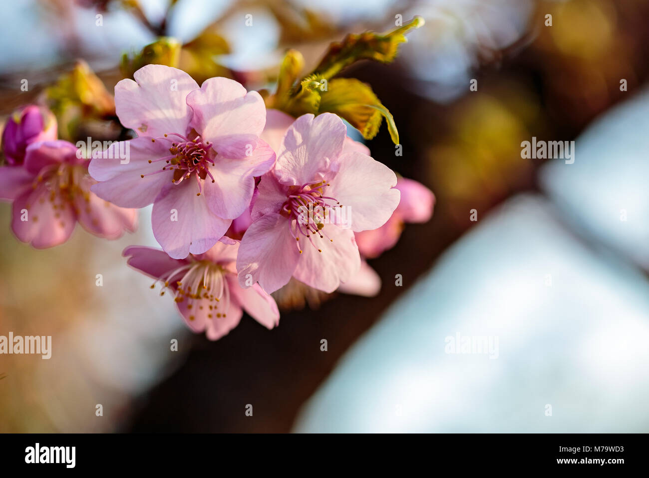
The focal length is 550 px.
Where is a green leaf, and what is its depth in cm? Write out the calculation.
Position in the image: (342, 88)
Edge pixels: (268, 106), (422, 23)
Apparent span = sqrt((422 - 268)^2 + (106 - 23)^2) = 175 px
Physical span: about 3.1 cm
Depth = focal length * physical span / apparent span = 550 * 3.1 / 175 = 9.7 cm
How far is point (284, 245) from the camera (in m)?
0.09
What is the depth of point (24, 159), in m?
0.11
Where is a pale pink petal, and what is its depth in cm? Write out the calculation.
Position in the image: (132, 172)
Edge pixels: (92, 190), (169, 154)
Apparent span = sqrt((169 - 92)^2 + (190 - 154)^2) = 85 px
Physical span: about 1.4 cm
Depth = focal length * physical span / apparent span = 550 * 1.4 / 85 = 9.1 cm
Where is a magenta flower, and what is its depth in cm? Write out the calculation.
Position in the image: (185, 155)
Edge pixels: (185, 73), (185, 256)
Apparent span = 256 - 73 = 183 px
Physical span: about 3.0 cm
Depth = focal length * physical span / apparent span = 550 * 3.0 / 183 = 9.0 cm
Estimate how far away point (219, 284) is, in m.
0.11
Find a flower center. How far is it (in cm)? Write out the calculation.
Position in the image: (198, 287)
Edge pixels: (163, 274), (229, 298)
Apparent span = sqrt((229 - 163)^2 + (298 - 274)^2) = 70 px
Physical span: about 1.3 cm
Depth = focal length * physical span / apparent span = 550 * 1.3 / 70 = 10.2 cm
